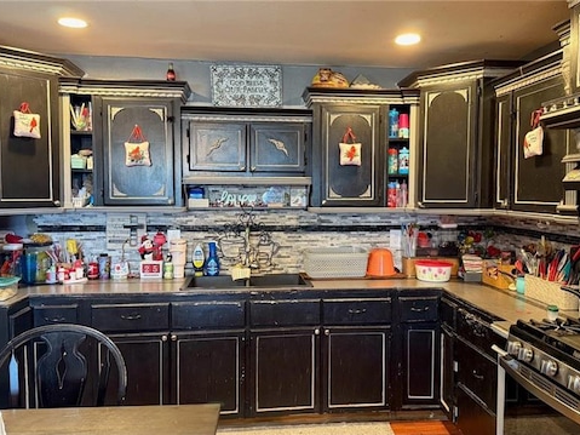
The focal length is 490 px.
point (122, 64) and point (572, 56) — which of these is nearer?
point (572, 56)

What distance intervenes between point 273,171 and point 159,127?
82cm

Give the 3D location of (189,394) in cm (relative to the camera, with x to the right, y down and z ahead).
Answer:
(-63, 111, 312)

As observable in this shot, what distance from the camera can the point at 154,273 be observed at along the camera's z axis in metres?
3.54

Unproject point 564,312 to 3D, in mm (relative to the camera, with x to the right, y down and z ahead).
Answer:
(1416, 487, 2477)

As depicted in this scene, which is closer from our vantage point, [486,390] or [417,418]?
[486,390]

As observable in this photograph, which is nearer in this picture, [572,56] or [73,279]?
[572,56]

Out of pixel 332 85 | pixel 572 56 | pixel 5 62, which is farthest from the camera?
pixel 332 85

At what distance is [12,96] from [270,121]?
1578mm

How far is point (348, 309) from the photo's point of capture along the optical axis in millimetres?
3196

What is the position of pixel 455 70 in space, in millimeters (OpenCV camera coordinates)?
(1104, -974, 3234)

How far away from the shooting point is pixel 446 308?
3.10 meters

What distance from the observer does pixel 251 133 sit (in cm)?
348

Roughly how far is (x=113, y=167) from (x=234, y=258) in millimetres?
1068

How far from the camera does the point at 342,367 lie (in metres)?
3.21

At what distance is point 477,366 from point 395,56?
83.9 inches

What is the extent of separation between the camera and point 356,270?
358 centimetres

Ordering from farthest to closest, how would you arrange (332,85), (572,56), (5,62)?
(332,85) → (5,62) → (572,56)

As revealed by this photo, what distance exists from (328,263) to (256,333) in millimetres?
754

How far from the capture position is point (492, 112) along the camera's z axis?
125 inches

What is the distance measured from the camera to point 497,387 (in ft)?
7.74

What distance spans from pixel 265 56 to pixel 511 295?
2280 mm

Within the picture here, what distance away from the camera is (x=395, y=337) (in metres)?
3.21
